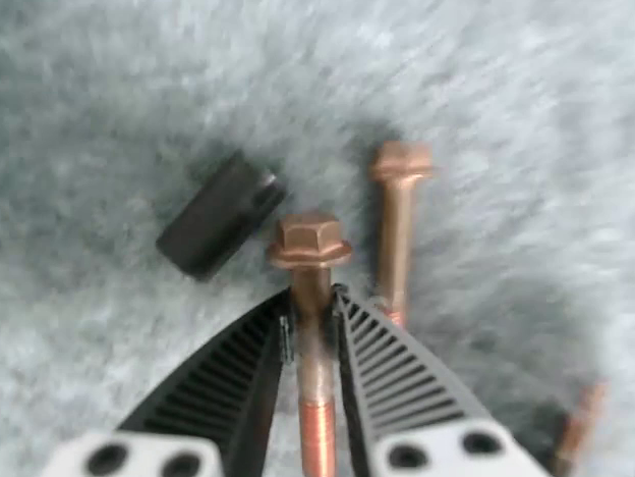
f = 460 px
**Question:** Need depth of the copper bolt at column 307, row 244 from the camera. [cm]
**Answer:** 11.4 cm or so.

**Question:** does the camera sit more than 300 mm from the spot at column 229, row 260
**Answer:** No

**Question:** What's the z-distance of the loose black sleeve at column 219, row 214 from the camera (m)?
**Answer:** Estimated at 0.115 m.

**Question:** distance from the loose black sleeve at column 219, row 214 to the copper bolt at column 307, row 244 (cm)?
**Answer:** Looks like 2.3 cm.

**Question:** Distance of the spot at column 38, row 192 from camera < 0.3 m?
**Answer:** Yes

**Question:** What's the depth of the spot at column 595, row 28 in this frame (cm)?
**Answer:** Roughly 13.3 cm.

